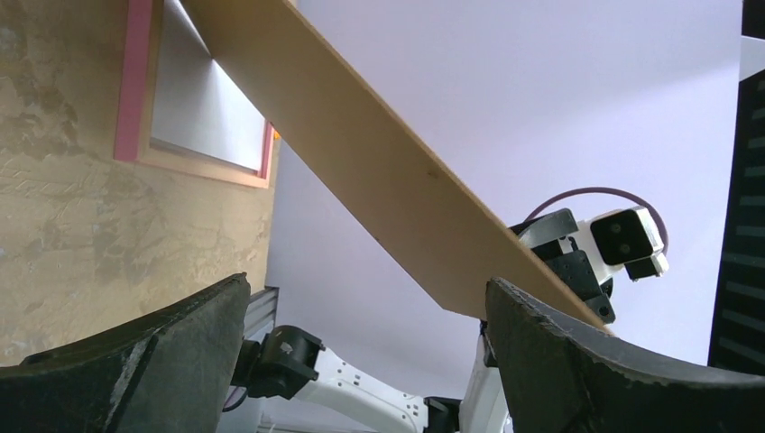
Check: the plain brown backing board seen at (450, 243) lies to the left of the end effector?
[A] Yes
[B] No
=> [B] No
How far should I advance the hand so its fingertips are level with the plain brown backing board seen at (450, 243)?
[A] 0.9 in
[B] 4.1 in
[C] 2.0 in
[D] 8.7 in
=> [B] 4.1 in
